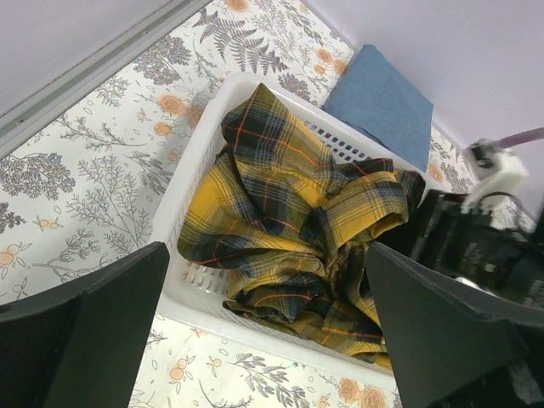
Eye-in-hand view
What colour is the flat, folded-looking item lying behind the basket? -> It is a greyish blue.
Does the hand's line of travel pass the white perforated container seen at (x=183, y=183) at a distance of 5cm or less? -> Nope
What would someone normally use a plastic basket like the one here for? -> Holding laundry or household items
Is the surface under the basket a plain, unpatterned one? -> No, it is covered in a pattern of flowers and leaves.
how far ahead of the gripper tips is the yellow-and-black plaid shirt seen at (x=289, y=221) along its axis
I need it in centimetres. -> 11.9cm
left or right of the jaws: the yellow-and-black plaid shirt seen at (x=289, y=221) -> Right
